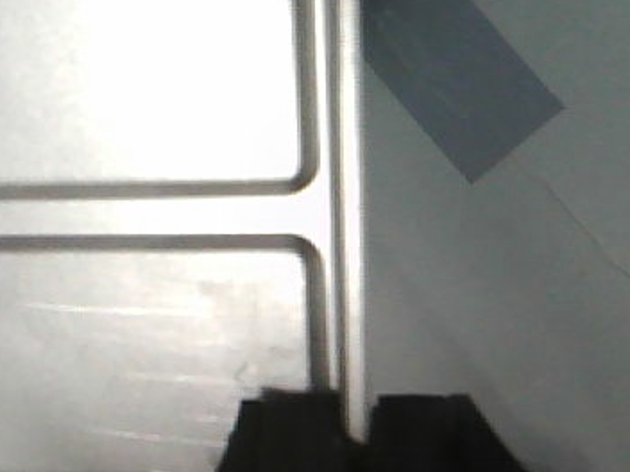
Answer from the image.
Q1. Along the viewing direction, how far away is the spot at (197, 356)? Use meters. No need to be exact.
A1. Close to 0.13m.

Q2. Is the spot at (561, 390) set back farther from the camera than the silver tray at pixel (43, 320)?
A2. yes

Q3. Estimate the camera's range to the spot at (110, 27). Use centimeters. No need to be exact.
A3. Close to 12cm.

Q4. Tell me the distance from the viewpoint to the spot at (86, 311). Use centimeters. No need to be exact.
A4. 13cm, roughly.

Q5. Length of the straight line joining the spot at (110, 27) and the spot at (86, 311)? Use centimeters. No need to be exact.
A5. The distance is about 4cm.

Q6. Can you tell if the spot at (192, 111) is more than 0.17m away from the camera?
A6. no

